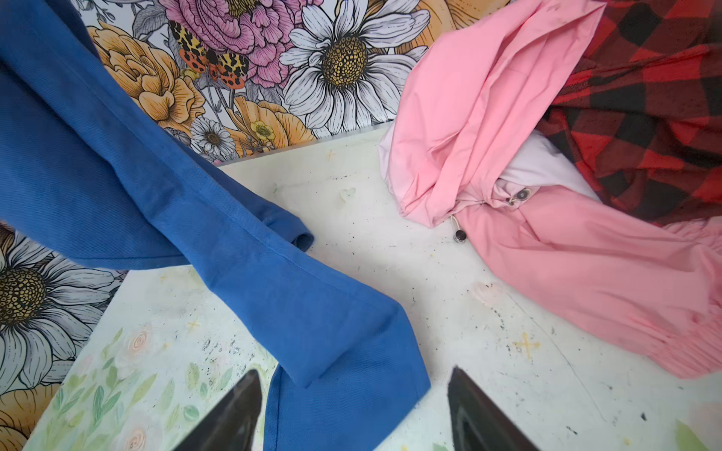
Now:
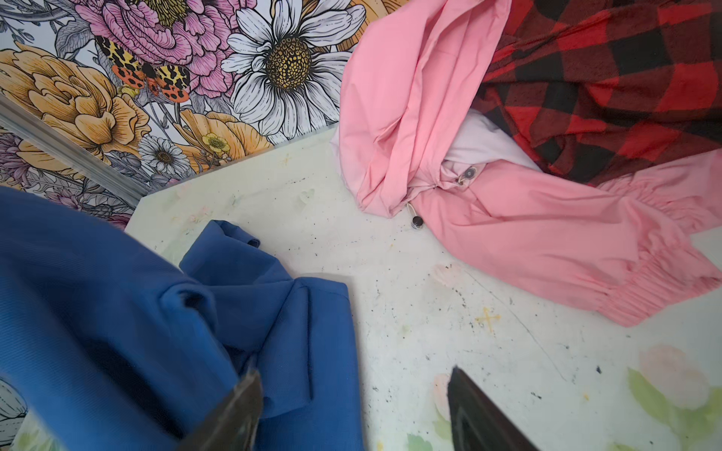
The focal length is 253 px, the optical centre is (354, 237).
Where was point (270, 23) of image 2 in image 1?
[333, 21]
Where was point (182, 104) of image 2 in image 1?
[237, 91]
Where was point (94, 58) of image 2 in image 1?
[165, 41]
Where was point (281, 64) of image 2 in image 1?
[337, 61]
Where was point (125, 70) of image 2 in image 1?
[190, 55]
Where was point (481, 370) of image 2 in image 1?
[514, 395]
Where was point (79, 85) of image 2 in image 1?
[148, 65]
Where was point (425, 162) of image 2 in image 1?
[477, 178]
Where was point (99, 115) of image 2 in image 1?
[161, 94]
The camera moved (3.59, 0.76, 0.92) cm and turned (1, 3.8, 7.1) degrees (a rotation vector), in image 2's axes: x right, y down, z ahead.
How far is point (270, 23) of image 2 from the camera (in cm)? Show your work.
Match in image 1: (333, 21)
Lens distortion: small, but non-square pixels can throw off triangulation
Estimated depth ≈ 45.1 cm
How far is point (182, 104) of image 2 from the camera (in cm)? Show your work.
Match in image 1: (237, 91)
Lens distortion: small, but non-square pixels can throw off triangulation
Estimated depth ≈ 57.4 cm
